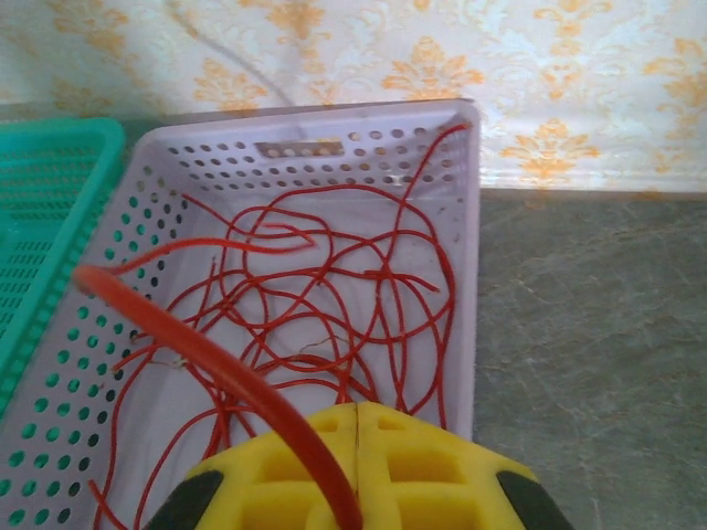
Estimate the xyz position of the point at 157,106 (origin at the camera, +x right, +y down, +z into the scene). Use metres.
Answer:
(-0.157, -0.121, 0.335)

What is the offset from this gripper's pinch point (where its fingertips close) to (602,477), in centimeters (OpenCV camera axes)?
(12.9, 7.9, 13.2)

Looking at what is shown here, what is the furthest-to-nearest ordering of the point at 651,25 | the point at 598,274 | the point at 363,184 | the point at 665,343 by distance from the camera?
the point at 363,184 → the point at 598,274 → the point at 665,343 → the point at 651,25

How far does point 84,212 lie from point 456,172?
9.64 inches

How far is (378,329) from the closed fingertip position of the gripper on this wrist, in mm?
198

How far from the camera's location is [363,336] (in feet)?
0.944

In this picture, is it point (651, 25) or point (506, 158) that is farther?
point (506, 158)

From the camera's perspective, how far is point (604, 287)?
271mm

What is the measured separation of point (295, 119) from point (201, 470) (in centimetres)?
26.8

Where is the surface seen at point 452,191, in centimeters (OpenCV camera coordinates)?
(6.8, -5.0, 31.0)

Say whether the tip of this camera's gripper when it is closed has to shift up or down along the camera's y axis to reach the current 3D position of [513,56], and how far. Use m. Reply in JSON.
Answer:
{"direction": "up", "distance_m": 0.148}

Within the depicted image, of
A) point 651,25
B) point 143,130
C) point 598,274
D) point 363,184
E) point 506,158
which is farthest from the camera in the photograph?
point 143,130

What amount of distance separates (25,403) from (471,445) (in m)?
0.278

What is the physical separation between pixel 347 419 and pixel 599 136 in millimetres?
266

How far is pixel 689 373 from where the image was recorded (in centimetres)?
23.7

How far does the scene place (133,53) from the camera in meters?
0.293

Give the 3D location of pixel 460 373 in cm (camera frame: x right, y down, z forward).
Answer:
(4.4, 4.9, 18.8)

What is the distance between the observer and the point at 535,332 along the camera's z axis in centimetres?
26.9

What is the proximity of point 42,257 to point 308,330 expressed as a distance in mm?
298

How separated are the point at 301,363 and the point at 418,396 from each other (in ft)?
0.271

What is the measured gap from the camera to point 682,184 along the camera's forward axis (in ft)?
0.939

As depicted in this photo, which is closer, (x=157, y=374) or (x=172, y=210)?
(x=157, y=374)

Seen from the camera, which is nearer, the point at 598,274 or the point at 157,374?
the point at 598,274

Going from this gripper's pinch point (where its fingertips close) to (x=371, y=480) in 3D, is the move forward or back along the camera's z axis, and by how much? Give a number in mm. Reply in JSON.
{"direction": "back", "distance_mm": 32}

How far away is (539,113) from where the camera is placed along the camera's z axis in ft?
0.867

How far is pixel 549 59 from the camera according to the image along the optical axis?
23.2cm

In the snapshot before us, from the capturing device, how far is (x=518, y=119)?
10.70 inches
